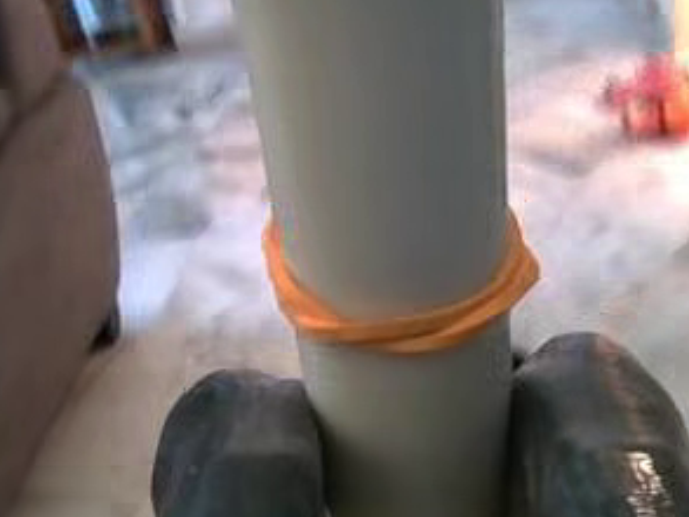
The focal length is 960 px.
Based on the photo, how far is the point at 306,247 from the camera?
0.266 ft

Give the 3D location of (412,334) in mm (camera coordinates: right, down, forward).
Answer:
(6, 7, 80)

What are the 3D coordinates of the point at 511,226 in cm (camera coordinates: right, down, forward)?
(1.5, -0.3, 8.4)

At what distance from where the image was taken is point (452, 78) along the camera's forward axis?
2.85 inches

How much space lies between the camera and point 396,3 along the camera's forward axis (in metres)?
0.069

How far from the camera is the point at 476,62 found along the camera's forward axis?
7.3cm

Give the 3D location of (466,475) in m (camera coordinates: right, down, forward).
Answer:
(0.011, 0.020, 0.086)

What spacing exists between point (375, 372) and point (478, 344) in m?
0.010

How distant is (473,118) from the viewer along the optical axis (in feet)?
0.244

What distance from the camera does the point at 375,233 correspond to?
0.256 ft

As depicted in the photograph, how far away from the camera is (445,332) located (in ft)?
0.259

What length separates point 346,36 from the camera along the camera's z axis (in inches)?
2.77

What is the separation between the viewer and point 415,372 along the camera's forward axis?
0.082m
